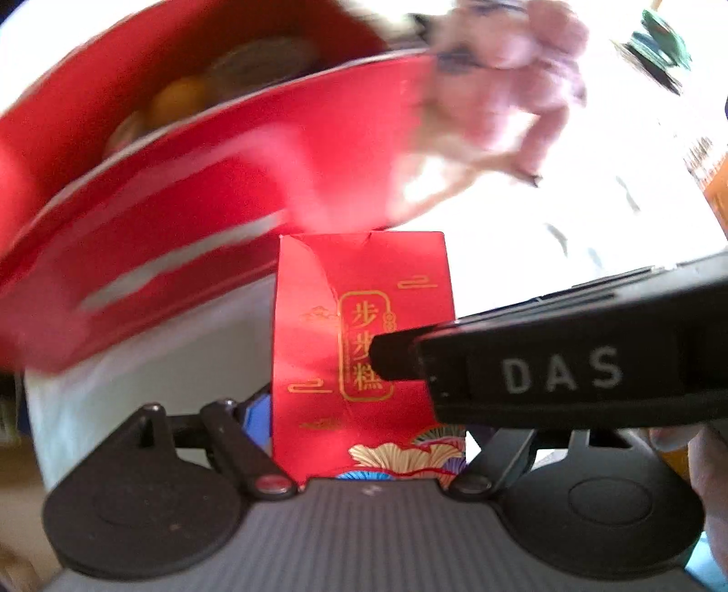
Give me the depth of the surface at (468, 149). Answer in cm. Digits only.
24.5
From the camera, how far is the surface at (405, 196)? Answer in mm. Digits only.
227
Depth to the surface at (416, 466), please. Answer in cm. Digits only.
11.6
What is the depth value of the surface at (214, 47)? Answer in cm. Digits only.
19.1
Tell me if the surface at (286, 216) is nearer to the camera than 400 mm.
yes
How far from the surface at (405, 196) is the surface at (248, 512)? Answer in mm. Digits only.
213
